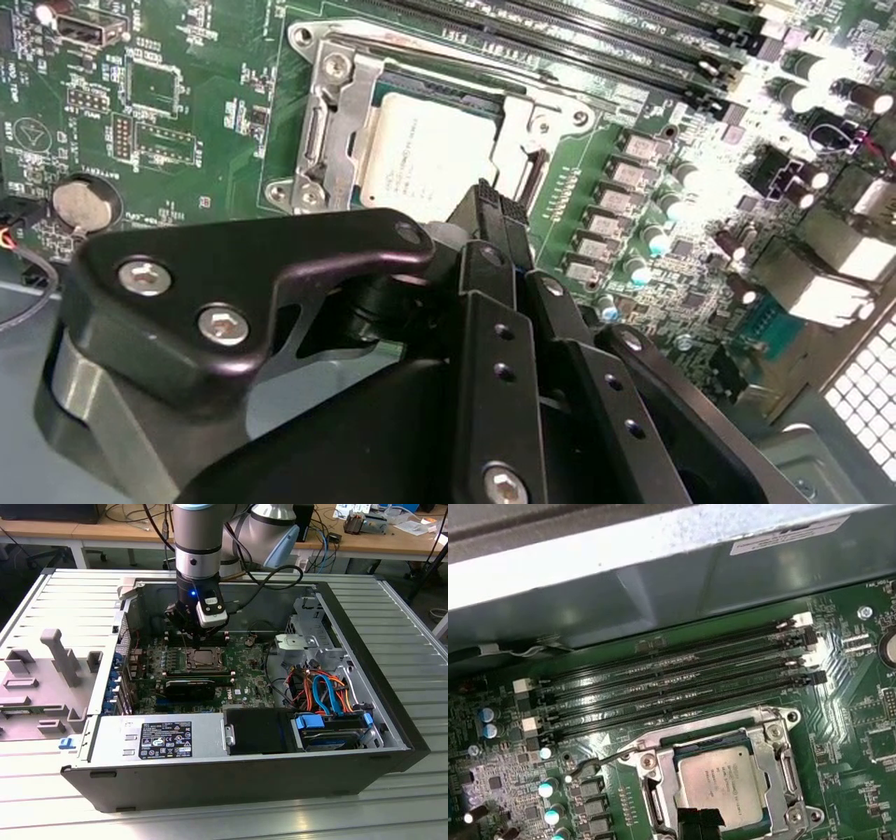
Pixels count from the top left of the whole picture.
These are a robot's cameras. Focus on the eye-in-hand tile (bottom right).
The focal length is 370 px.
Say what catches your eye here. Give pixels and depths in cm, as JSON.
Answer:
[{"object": "grey case wall", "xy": [653, 560], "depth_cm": 5.7}, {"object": "cpu", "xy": [718, 779], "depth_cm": 19.5}]

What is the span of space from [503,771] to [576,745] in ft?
0.14

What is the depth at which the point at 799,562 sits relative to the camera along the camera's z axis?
0.431 feet

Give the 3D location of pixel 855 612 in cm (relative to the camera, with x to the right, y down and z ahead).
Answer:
(10.1, -3.3, 20.3)

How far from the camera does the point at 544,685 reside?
0.659 feet

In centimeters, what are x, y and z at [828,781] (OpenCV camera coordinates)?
(8.5, 6.0, 20.2)

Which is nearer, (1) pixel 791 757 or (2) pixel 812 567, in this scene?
(2) pixel 812 567

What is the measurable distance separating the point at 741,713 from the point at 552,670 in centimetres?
10.7

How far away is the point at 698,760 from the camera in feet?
0.64

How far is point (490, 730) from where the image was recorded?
19.7 cm

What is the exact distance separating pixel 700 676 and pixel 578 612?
79 millimetres

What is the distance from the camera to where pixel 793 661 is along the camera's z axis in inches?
7.78

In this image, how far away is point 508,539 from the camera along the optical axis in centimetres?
5.6

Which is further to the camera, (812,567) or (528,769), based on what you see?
(528,769)

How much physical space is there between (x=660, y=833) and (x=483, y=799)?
10.1 centimetres

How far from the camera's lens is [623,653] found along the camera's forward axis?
20.4 centimetres

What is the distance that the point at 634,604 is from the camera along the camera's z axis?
14.8cm
